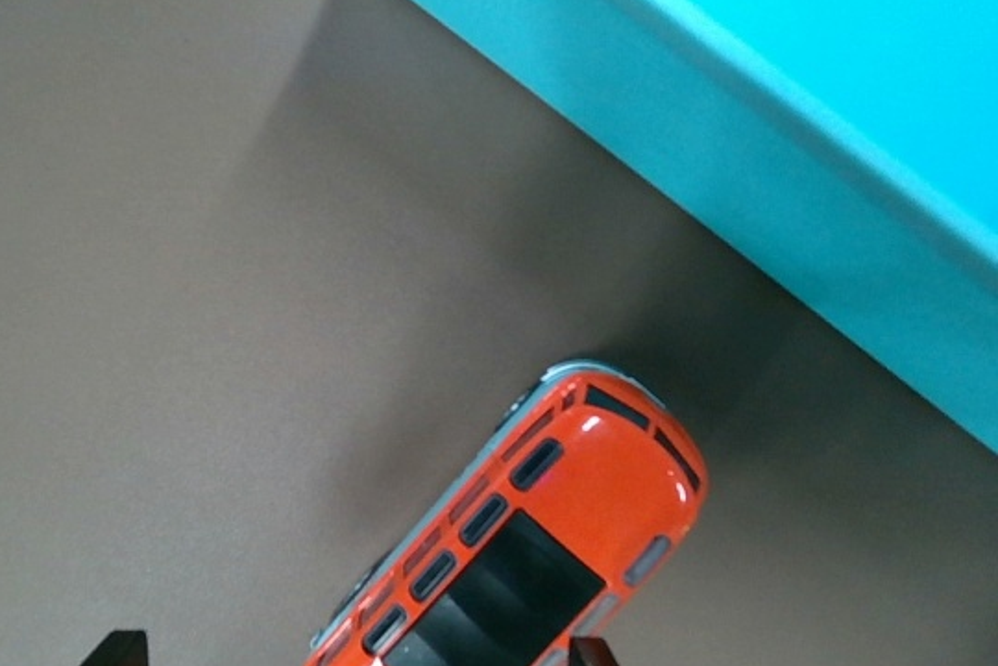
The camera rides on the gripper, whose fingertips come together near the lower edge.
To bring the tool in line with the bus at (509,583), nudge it right.
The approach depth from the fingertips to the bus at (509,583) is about 0.006 m.
